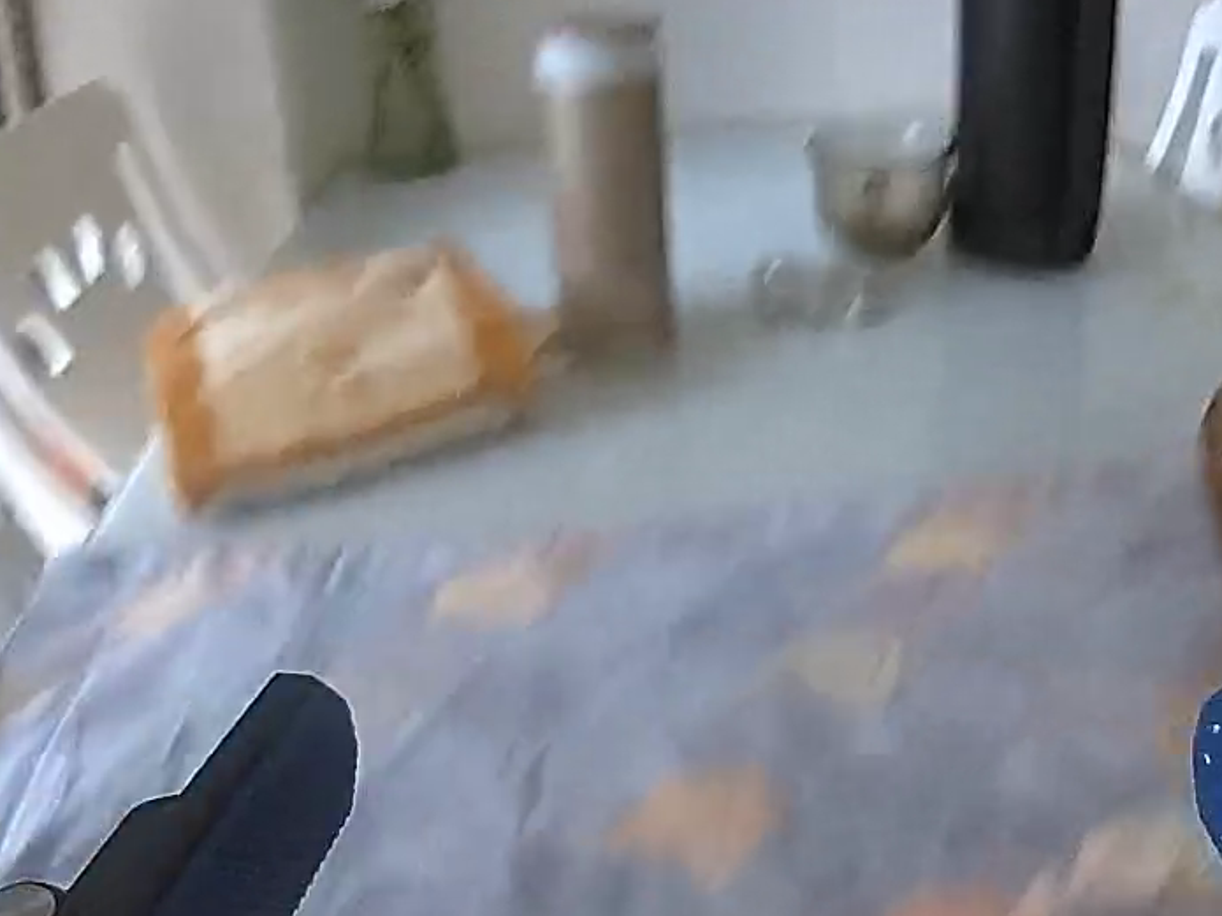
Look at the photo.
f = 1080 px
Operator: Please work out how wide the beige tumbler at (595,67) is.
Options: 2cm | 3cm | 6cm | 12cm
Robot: 6cm
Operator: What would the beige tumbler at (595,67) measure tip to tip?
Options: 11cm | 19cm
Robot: 19cm
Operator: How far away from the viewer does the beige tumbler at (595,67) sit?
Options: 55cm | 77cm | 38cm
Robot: 55cm
